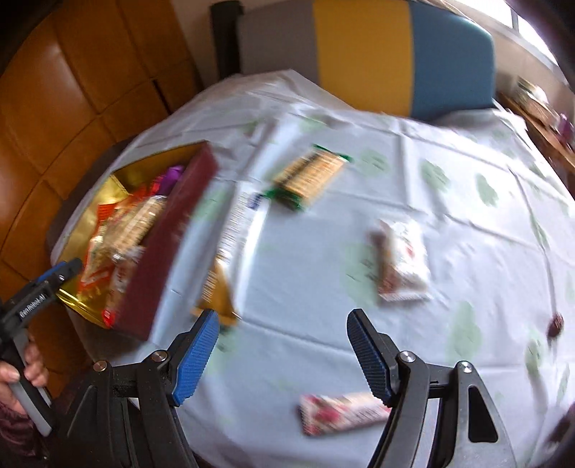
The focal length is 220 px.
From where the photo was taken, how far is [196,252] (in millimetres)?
235

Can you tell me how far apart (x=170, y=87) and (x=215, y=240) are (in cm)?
129.7

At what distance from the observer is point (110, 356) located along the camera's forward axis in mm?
180

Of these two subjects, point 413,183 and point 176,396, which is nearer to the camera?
point 176,396

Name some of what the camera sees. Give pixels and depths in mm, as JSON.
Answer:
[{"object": "gold packet", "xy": [215, 288], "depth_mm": 187}, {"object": "red-white bar", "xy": [341, 413], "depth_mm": 118}, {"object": "white tablecloth", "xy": [467, 215], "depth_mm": 198}, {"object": "long white packet", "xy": [244, 223], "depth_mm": 223}, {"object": "white-red packet", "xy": [402, 262], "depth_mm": 174}, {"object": "green-gold pack", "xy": [308, 176], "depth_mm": 236}]

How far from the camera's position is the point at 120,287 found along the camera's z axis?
19.4 centimetres

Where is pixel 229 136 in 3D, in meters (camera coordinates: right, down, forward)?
(-0.097, -0.210, 0.358)

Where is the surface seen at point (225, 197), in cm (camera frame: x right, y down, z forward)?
(-7.4, -6.8, 27.0)

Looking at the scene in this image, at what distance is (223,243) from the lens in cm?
21.1

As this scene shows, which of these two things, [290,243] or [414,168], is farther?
[414,168]

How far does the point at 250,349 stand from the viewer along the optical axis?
0.167 meters

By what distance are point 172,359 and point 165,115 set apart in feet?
4.473

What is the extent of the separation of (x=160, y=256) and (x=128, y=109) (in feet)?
3.592

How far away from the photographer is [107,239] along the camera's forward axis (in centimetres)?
22.4

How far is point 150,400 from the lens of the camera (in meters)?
0.047

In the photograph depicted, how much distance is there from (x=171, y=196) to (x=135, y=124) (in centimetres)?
105.2

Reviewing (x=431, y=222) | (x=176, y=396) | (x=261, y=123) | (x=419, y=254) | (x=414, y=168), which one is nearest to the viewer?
(x=176, y=396)

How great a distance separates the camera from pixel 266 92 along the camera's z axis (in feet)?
1.526
